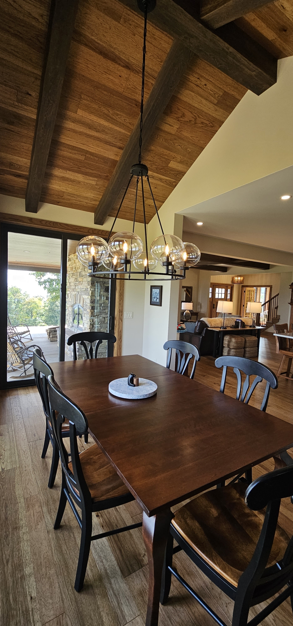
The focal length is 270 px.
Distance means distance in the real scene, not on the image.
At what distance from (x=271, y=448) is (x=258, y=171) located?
2.54 m

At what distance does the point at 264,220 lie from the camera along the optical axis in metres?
4.18

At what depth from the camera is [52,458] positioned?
193cm

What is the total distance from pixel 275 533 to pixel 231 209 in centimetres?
353

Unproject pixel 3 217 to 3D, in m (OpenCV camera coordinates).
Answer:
(-1.91, -1.28, 3.55)

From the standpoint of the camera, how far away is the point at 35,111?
2.73 meters

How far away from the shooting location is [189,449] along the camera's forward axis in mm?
1267

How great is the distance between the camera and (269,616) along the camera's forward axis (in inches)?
50.6

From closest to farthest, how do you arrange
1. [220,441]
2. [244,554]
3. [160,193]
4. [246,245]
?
[244,554] → [220,441] → [160,193] → [246,245]

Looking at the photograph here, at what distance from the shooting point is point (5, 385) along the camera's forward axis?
3.93 metres

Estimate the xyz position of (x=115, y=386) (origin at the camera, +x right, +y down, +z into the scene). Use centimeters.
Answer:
(-22, 54, 195)

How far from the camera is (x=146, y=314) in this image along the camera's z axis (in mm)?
4793

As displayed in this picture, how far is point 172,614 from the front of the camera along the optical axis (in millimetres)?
1270

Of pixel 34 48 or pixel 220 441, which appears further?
pixel 34 48

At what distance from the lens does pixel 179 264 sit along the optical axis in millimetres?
2086

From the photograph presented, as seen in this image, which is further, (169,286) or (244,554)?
(169,286)

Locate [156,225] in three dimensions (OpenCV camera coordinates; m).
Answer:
(0.16, -1.48, 4.46)

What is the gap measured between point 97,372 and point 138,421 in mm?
958

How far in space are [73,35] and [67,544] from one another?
3.90 metres

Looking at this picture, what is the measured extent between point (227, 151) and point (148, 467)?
3.31 m

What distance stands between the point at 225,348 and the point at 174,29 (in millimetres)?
6071

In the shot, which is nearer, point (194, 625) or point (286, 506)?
point (194, 625)

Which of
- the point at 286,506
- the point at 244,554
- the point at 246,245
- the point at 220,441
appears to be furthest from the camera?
the point at 246,245
